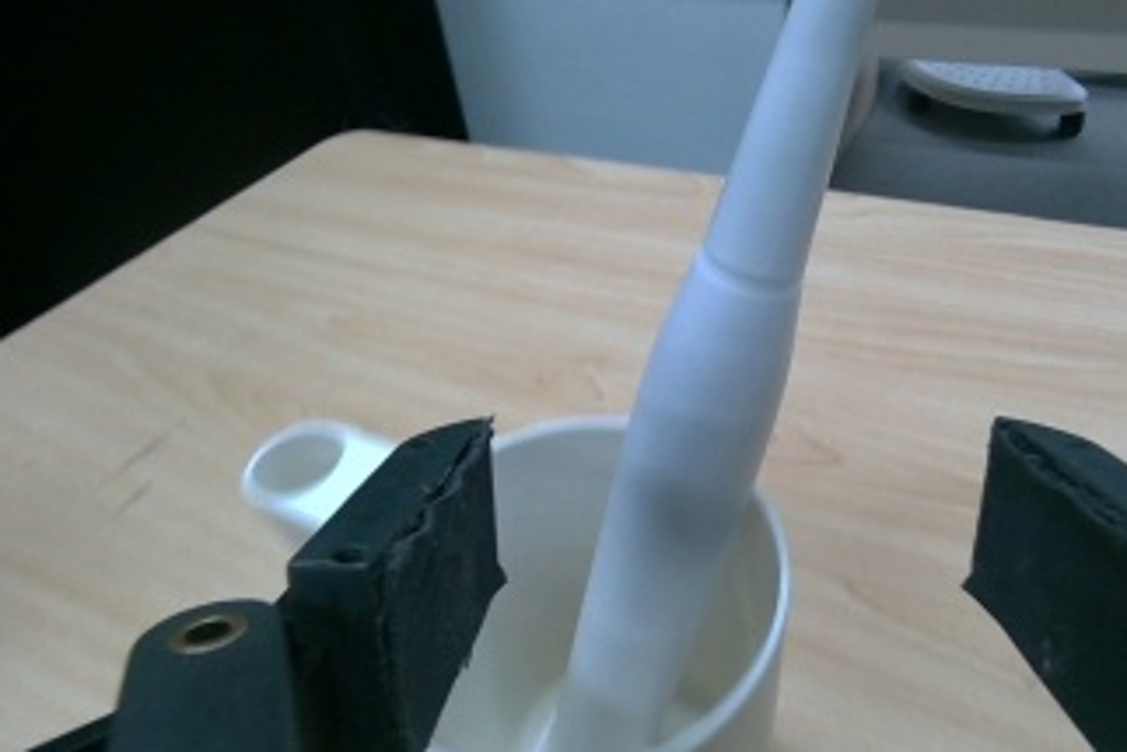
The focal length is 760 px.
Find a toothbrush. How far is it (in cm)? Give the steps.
Pixel: (705, 414)
Endpoints: (650, 366), (780, 407)
Apparent size = √((780 - 650)² + (407 - 366)²) = 136 px
True size ≈ 2.2 cm
Depth = focal length × true size / apparent size = 760 × 2.2 / 136 = 12.3 cm
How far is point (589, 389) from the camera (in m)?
0.312
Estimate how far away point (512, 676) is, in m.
0.186
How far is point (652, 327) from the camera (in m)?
0.339
